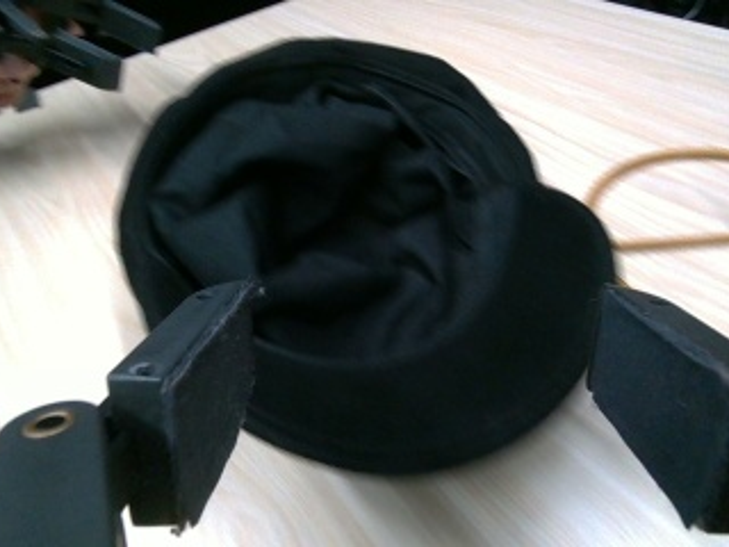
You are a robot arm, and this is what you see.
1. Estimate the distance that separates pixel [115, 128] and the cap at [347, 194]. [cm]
28.2cm.
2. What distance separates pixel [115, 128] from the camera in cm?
42.3cm.
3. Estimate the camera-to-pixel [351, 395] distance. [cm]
17.5cm.
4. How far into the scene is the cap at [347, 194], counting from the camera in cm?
24.8cm.
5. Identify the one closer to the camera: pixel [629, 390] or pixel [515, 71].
Pixel [629, 390].
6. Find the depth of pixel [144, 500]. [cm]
6.7cm.
